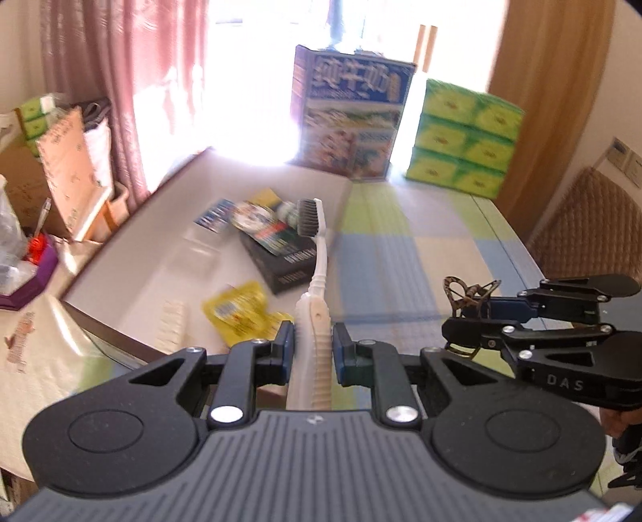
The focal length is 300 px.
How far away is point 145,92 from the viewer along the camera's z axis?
1172 mm

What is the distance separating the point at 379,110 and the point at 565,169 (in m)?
0.837

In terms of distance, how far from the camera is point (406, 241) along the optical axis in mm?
522

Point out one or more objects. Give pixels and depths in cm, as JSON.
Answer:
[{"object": "toothbrush", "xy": [315, 281], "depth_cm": 16.9}, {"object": "yellow packet", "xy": [237, 313], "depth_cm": 33.4}, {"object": "black carton", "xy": [280, 261], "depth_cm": 38.9}]

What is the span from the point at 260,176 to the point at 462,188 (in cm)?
50.2

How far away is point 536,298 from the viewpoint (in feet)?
0.539

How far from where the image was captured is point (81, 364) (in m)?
0.292

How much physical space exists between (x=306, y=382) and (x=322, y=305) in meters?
0.046

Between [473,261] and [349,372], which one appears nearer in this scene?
[349,372]

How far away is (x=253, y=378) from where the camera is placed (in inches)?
3.12

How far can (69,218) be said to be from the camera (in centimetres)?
83.7

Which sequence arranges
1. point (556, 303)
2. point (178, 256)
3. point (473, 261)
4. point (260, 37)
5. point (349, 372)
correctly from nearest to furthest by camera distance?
1. point (349, 372)
2. point (556, 303)
3. point (178, 256)
4. point (473, 261)
5. point (260, 37)

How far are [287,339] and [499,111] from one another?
0.704m

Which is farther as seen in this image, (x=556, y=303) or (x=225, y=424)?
(x=556, y=303)

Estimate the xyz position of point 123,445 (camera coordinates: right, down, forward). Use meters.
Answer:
(-0.039, 0.039, 0.042)

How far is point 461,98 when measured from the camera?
0.539 meters

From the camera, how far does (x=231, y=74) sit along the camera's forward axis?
4.348 feet

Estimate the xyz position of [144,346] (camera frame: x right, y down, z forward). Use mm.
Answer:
(-137, 73, 204)
